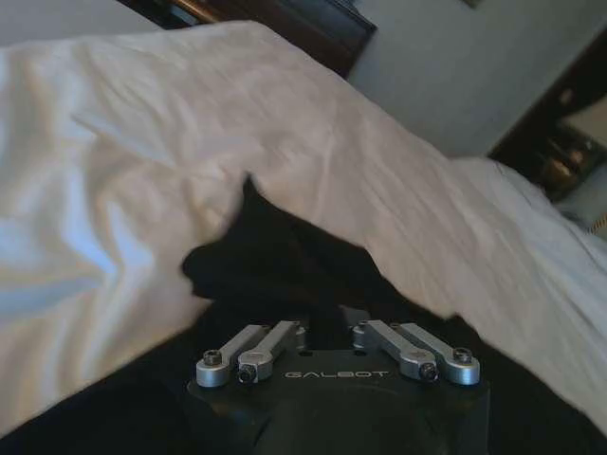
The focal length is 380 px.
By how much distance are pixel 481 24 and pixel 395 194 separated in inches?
118.40

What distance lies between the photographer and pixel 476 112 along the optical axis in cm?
327.5

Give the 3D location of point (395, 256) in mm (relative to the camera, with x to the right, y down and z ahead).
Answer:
(124, 32, 510)

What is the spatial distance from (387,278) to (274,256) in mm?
187

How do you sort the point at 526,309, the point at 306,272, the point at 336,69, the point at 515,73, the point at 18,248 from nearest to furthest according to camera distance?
the point at 18,248
the point at 306,272
the point at 526,309
the point at 336,69
the point at 515,73

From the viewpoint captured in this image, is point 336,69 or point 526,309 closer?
point 526,309

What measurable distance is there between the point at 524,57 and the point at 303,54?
8.539ft

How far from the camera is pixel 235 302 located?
0.28 m

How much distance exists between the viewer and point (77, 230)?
25.5 cm

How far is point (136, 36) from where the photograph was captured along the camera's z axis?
684 millimetres

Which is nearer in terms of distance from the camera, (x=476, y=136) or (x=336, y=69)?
(x=336, y=69)

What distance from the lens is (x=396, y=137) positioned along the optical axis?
44.03 inches

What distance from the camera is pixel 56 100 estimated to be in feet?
1.15

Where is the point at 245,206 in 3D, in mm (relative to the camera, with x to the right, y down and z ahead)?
(-60, -27, 379)

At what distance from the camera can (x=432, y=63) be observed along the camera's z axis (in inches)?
122.18

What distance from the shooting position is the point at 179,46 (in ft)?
2.29

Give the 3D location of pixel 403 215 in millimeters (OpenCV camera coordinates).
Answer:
(167, -29, 635)

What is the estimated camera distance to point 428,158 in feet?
3.93

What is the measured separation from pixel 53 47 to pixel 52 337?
37.3 centimetres

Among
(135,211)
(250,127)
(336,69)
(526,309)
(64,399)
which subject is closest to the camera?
(64,399)

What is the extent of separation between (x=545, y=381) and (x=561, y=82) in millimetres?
3403

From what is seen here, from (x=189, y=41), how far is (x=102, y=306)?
2.322 ft

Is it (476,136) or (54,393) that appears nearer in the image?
(54,393)
